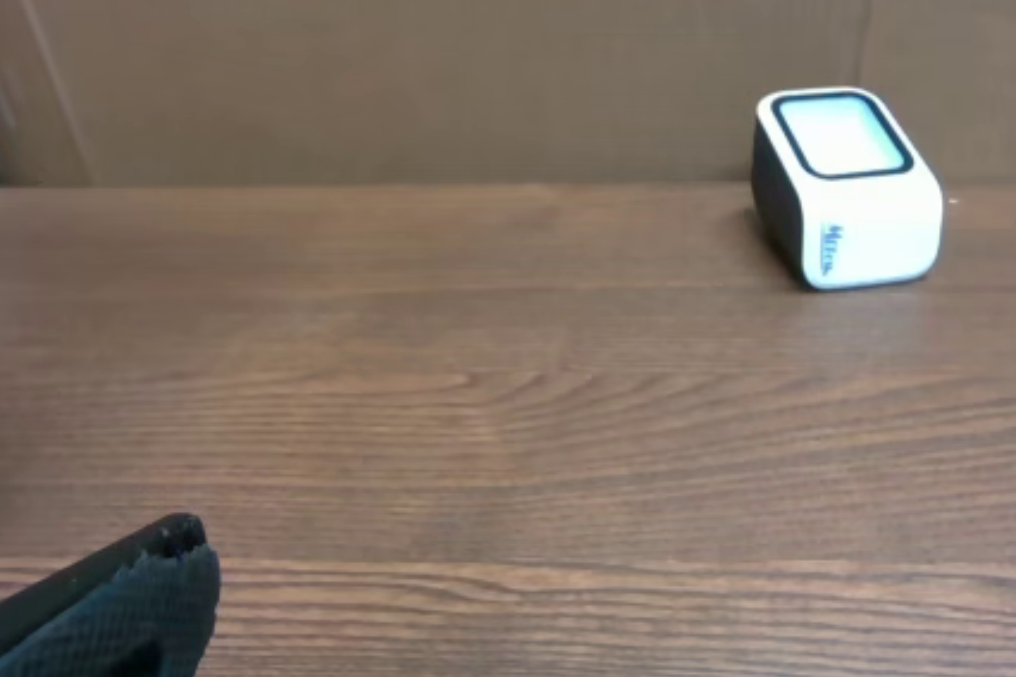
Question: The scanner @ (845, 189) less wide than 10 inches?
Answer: yes

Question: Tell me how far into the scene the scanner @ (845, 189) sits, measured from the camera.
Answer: 449 millimetres

